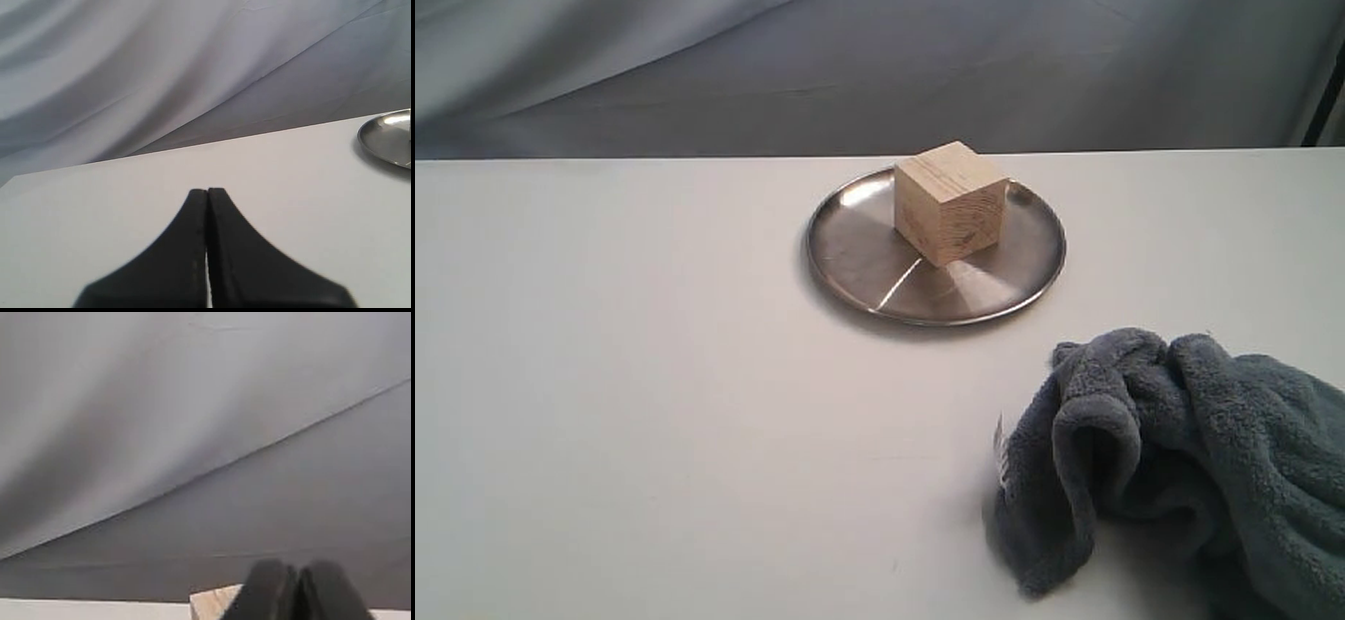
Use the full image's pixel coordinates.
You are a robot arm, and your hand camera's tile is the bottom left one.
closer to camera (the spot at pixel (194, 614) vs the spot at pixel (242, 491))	the spot at pixel (194, 614)
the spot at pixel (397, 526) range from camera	1.156 m
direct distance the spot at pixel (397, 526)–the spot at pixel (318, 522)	0.124 m
